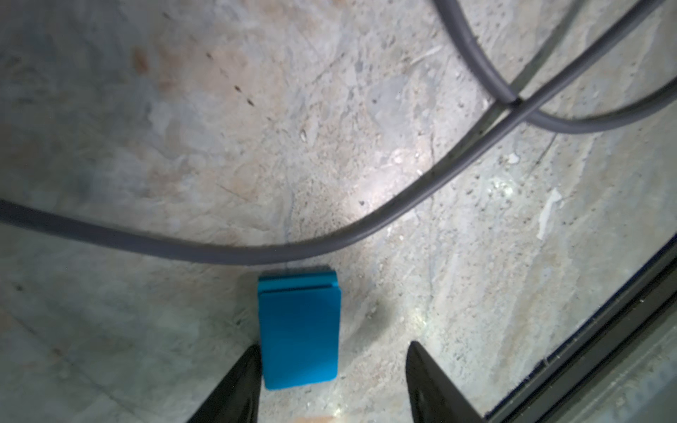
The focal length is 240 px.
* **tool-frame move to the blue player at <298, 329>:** Left: 0.013 meters / up: 0.016 meters / back: 0.004 meters
